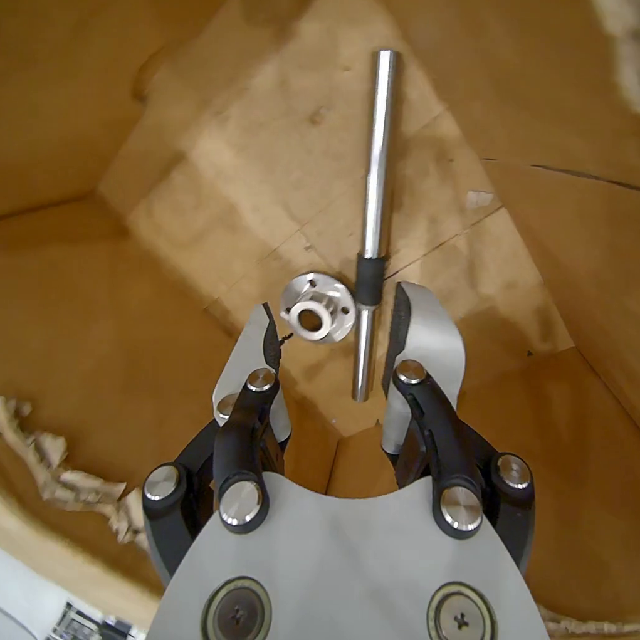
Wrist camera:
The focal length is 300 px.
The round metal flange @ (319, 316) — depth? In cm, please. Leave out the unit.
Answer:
21.2
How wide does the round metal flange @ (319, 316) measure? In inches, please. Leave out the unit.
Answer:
2.2
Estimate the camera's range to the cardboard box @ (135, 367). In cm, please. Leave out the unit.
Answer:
18.2
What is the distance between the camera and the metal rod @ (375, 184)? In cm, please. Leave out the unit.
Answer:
16.3
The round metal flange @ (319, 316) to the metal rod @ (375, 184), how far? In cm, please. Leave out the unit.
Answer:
9.6
